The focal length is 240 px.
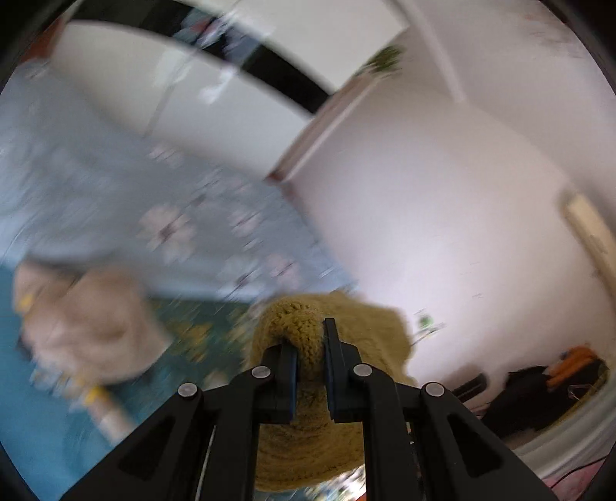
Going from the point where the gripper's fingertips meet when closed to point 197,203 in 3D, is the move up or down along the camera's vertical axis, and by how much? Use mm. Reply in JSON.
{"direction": "up", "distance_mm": 272}

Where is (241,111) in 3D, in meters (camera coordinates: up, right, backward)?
(0.915, -0.400, -1.151)

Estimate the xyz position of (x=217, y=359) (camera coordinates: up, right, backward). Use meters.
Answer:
(-0.244, -0.235, -0.542)

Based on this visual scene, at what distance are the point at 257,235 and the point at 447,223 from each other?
176.8 cm

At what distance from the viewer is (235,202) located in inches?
40.03

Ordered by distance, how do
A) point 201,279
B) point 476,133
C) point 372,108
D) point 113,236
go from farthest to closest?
1. point 372,108
2. point 476,133
3. point 201,279
4. point 113,236

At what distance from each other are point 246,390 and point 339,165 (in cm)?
274.4

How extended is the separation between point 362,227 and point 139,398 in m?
2.347

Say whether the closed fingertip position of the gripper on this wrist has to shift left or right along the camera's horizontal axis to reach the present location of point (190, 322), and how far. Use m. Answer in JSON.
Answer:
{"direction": "left", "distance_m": 0.313}

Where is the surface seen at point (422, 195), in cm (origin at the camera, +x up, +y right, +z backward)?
(66.3, 108.9, -201.6)

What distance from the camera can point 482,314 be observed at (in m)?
1.682

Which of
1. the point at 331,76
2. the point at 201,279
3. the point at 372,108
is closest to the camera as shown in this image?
the point at 201,279

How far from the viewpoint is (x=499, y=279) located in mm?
1590

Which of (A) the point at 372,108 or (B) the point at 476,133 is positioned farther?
(A) the point at 372,108

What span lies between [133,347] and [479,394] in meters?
2.692

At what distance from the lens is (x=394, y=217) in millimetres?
2189

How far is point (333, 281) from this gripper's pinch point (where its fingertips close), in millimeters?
1039

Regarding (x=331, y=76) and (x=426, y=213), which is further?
(x=426, y=213)

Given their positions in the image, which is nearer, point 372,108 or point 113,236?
point 113,236

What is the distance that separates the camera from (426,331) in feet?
6.623

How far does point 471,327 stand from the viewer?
174.4cm

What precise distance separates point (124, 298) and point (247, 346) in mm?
365

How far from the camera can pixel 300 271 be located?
101.2 cm

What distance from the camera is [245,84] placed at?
102.1cm

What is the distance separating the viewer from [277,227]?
113.5 cm

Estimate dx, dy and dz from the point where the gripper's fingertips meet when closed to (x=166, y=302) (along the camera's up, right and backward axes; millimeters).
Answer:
(-64, -376, -408)

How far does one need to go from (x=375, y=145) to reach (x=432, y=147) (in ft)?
2.053
